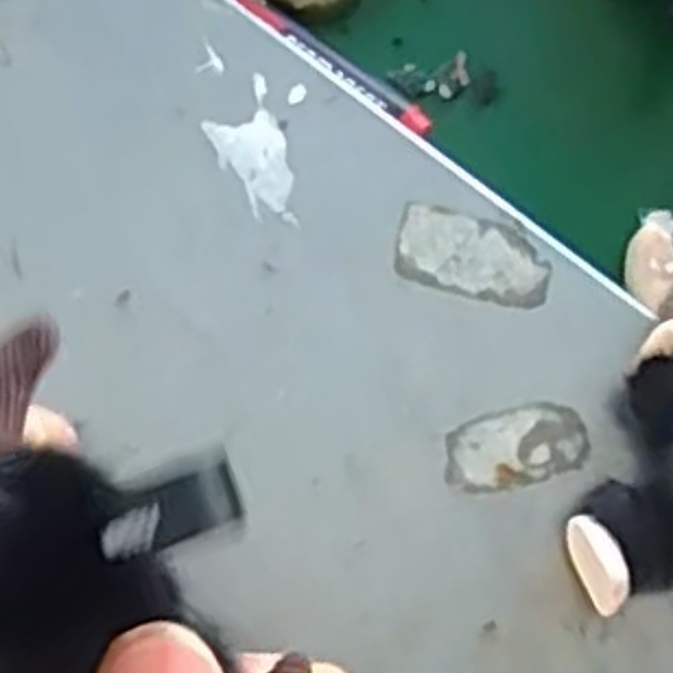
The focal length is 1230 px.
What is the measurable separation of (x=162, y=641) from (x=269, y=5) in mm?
307

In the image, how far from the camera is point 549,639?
0.36 metres

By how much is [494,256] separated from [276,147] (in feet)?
0.26

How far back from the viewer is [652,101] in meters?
0.45

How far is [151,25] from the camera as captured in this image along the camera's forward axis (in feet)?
1.36

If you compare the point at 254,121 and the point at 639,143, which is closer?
the point at 254,121

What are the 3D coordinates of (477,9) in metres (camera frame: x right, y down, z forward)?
(0.053, -0.123, 0.453)

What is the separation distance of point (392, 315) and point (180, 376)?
0.226 ft

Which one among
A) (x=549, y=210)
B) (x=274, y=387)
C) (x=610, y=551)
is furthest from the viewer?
(x=549, y=210)

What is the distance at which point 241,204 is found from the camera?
0.40m

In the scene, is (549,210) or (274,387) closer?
(274,387)

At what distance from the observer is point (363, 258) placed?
39.5 centimetres

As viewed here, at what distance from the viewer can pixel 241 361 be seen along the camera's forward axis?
38.3 centimetres

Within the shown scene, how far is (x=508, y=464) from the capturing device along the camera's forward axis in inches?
14.86

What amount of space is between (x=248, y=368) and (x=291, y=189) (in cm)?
6.2

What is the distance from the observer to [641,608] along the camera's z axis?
370 millimetres

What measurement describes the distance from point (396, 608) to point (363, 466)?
0.135 ft

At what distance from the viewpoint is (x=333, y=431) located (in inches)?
14.90

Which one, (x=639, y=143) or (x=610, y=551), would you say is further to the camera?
(x=639, y=143)

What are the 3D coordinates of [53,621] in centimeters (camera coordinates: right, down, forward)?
(-3.9, 3.9, 17.6)

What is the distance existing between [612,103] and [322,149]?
116 millimetres

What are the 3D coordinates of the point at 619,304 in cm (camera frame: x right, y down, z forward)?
(8.9, -1.1, 39.4)

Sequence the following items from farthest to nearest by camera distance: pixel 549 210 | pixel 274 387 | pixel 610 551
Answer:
pixel 549 210 → pixel 274 387 → pixel 610 551
